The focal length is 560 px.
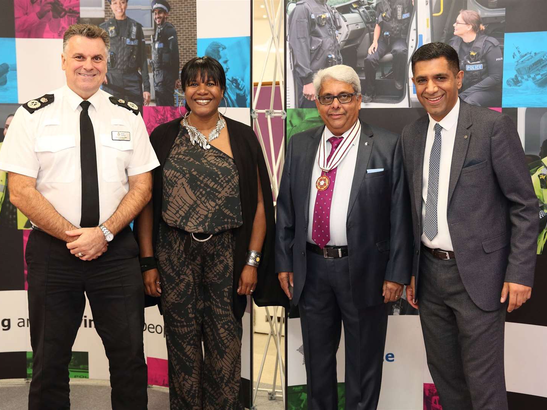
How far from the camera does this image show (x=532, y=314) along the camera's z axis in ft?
9.92

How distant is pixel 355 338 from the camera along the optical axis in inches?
107

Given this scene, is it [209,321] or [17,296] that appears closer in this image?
[209,321]

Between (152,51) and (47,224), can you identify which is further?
(152,51)

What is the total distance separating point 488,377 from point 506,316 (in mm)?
841

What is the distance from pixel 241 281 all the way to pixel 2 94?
201 cm

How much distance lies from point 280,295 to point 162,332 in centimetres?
109

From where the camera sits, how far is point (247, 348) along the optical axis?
3.41 metres

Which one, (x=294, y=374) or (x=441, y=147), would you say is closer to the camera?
(x=441, y=147)

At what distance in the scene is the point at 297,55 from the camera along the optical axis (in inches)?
123

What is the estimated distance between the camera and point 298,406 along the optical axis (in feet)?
11.0

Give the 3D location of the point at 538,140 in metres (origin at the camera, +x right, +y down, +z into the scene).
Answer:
(1.40, -0.34, 2.94)

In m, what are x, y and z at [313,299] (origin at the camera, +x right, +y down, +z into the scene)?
(0.20, 0.47, 2.76)

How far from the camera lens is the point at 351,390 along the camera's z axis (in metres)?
2.77

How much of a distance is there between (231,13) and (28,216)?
1628 mm

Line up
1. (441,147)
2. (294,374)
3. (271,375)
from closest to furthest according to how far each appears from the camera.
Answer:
1. (441,147)
2. (294,374)
3. (271,375)

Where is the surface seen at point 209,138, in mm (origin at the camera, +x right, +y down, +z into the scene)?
(-320, -334, 2821)

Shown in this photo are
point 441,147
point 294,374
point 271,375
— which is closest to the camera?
point 441,147

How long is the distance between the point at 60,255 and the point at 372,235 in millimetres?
1440

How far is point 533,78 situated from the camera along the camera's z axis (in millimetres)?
2915

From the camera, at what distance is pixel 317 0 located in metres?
3.06

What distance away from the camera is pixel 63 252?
8.42ft

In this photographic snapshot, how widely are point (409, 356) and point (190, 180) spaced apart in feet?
5.44
